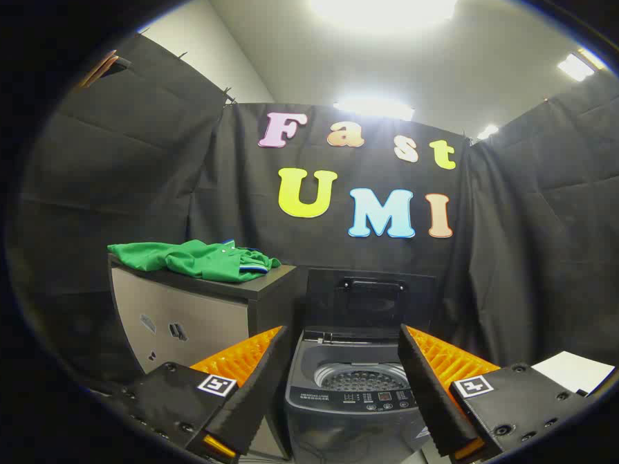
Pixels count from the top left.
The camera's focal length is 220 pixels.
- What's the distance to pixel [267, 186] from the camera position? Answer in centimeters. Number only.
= 113.7
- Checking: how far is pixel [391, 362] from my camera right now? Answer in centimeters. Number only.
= 48.5
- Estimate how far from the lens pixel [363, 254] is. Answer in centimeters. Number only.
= 109.1
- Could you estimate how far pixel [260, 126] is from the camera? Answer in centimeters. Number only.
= 118.0
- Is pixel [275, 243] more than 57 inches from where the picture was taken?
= No
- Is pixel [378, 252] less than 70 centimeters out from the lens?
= No
